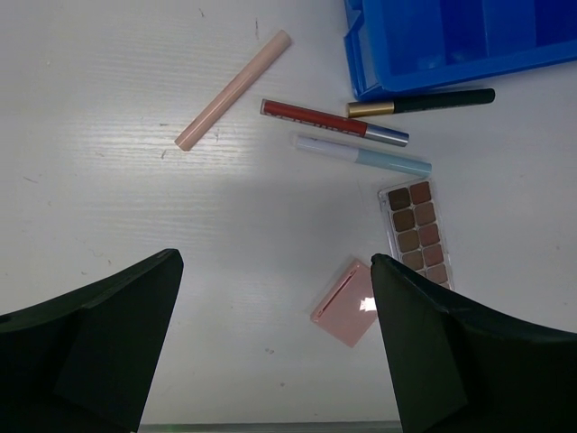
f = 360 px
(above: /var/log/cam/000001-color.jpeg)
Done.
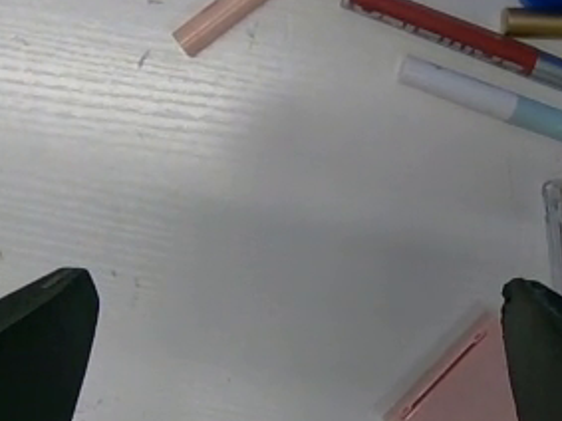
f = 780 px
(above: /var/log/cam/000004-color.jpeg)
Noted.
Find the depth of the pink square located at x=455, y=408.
It's about 36.7 cm away.
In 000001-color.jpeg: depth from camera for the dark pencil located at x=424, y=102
Its depth is about 30.4 cm.
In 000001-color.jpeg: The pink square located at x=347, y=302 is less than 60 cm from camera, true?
yes
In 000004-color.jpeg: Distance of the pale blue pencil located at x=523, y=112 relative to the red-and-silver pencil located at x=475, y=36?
4.2 cm
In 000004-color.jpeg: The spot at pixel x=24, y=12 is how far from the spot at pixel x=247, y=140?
approx 11.3 cm
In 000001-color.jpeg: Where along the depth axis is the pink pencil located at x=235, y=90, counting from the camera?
Depth: 29.9 cm.
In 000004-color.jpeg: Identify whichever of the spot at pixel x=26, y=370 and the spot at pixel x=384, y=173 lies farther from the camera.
The spot at pixel x=384, y=173 is further.
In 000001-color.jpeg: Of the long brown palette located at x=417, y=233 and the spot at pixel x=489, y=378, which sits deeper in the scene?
The long brown palette located at x=417, y=233.
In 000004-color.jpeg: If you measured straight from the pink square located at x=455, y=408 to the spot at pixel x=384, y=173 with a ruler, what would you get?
I get 11.6 cm.
